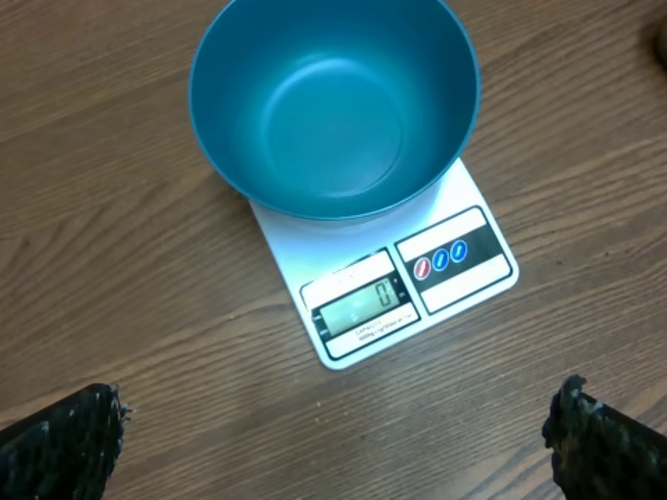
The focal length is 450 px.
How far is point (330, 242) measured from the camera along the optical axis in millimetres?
316

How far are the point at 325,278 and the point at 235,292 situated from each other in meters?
0.072

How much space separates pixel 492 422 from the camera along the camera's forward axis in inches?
11.98

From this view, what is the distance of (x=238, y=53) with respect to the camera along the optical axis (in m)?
0.289

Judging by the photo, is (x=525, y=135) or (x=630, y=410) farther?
(x=525, y=135)

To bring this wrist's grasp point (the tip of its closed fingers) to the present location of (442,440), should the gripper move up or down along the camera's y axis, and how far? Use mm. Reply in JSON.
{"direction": "down", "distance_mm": 95}

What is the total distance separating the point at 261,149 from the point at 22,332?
224mm

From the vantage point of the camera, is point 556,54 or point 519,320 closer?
point 519,320

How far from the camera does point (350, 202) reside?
310 mm

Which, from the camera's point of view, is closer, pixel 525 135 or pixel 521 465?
pixel 521 465

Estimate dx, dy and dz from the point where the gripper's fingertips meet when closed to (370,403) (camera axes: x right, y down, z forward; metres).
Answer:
(0.025, 0.072, 0.216)

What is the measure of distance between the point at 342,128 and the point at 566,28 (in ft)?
0.731

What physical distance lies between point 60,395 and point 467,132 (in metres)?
0.325

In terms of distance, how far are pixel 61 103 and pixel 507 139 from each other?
370mm

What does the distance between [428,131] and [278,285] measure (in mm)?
153

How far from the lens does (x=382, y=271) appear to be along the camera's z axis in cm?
31.2

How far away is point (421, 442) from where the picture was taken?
0.303m

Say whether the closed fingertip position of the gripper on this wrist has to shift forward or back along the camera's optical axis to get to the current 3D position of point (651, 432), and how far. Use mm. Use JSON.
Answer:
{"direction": "back", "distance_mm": 23}

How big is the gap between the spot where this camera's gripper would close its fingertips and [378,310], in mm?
216

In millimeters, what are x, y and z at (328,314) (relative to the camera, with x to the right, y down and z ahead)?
(-3, 44, 308)

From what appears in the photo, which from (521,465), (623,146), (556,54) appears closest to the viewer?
(521,465)

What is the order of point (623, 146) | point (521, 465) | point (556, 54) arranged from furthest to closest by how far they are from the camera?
point (556, 54), point (623, 146), point (521, 465)

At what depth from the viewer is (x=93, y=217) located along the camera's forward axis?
35.5 centimetres

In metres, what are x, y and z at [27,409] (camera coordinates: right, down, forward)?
(-0.218, 0.113, 0.321)

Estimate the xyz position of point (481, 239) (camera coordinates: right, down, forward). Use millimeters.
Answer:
(104, -7, 316)

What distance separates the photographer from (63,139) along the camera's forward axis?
37.3 cm

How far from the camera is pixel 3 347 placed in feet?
1.092
